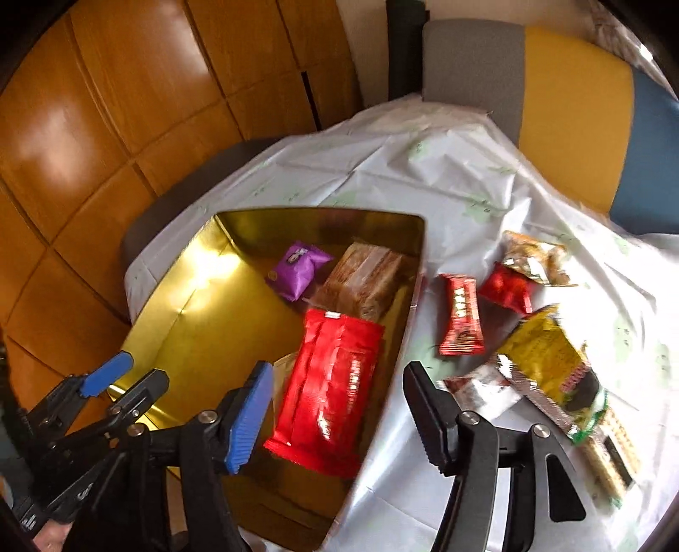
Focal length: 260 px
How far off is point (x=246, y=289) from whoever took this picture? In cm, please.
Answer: 29.3cm
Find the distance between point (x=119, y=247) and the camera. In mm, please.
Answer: 631mm
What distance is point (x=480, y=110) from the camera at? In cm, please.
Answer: 57.9cm
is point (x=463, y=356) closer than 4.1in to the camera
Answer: no
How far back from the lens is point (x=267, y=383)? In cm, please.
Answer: 10.5cm
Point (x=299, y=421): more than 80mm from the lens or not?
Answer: yes
